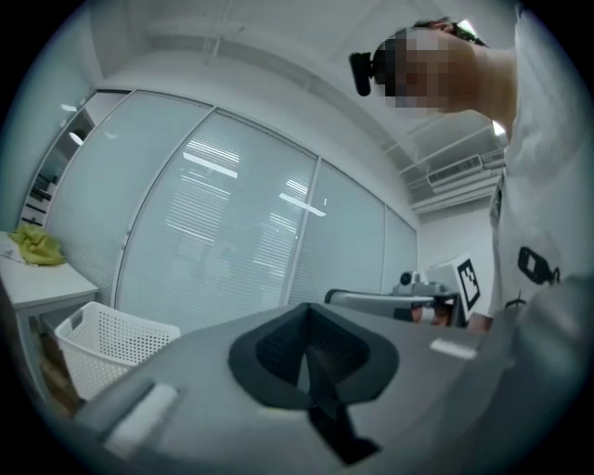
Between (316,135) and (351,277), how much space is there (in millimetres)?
1500

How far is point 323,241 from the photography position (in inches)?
44.90

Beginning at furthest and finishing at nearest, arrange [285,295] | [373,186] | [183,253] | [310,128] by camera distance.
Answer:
[373,186], [310,128], [285,295], [183,253]

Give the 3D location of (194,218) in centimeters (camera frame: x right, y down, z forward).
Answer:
(-67.0, -10.8, 75.1)

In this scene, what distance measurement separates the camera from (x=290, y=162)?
3.713 feet

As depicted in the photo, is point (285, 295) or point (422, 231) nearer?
point (285, 295)

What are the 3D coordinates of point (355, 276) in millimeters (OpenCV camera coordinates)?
(506, 381, 1239)

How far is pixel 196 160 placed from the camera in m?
0.785

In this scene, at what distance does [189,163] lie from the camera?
762 mm

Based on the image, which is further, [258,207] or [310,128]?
[310,128]

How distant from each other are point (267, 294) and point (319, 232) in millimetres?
622

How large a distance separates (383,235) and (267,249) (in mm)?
1371

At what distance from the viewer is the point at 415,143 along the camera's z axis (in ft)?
4.834

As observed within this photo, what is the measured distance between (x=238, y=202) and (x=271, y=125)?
2.722 ft

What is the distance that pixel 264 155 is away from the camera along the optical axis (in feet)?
3.393

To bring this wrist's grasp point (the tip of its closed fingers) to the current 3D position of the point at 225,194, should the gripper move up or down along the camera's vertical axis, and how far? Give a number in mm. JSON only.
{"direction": "up", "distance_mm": 334}

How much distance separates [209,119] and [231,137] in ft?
0.982

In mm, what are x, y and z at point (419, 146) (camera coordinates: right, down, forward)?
(1751, -1324, 1474)

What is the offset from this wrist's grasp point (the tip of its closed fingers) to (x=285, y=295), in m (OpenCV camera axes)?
(-0.117, 0.364, 0.815)

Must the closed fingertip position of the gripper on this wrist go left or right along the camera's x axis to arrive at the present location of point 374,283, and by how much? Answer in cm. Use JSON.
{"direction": "right", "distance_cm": 77.4}

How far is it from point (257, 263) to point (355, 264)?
896mm

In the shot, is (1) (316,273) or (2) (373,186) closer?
(1) (316,273)

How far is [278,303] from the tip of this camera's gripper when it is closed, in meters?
0.912

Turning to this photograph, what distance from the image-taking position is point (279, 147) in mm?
1112

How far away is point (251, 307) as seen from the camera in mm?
824

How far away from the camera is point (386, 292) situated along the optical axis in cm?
142.4

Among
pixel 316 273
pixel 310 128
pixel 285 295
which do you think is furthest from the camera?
pixel 310 128
